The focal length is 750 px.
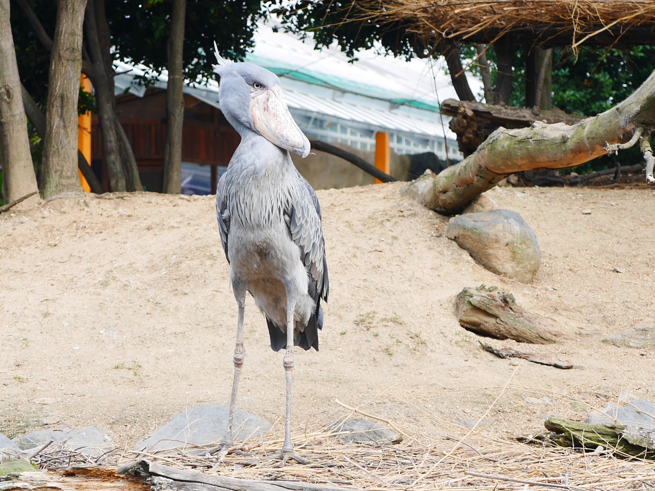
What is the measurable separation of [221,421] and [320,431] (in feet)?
1.98

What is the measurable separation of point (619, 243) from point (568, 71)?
7.26 m

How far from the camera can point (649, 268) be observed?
727 centimetres

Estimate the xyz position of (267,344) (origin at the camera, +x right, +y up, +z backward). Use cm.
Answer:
(-47, -78, -586)

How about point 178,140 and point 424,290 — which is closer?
point 424,290

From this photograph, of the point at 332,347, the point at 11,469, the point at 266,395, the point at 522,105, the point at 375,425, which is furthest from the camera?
the point at 522,105

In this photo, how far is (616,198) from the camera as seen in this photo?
28.3 feet

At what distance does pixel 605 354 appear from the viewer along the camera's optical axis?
18.5ft

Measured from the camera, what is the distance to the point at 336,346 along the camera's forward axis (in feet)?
19.0

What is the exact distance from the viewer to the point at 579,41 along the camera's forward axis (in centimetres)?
932

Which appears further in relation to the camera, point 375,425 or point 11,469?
point 375,425

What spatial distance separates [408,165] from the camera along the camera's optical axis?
1820 cm

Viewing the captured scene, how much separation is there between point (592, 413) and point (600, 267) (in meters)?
3.35

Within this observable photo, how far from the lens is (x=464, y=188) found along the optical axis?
7262mm

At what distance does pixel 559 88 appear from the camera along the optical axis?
14310 millimetres

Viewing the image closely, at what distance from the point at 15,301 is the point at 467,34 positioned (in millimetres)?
5986

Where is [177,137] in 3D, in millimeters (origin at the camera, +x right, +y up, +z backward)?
(-2060, 1491, -10203)

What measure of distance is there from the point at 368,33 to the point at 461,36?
2.90 metres

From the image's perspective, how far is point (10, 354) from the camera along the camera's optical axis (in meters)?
5.60

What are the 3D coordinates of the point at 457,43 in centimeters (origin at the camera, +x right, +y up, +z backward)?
(168, 261, -976)

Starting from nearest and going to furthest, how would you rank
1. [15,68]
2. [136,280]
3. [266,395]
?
[266,395], [136,280], [15,68]

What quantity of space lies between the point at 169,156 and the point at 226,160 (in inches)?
312

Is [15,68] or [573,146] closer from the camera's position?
[573,146]
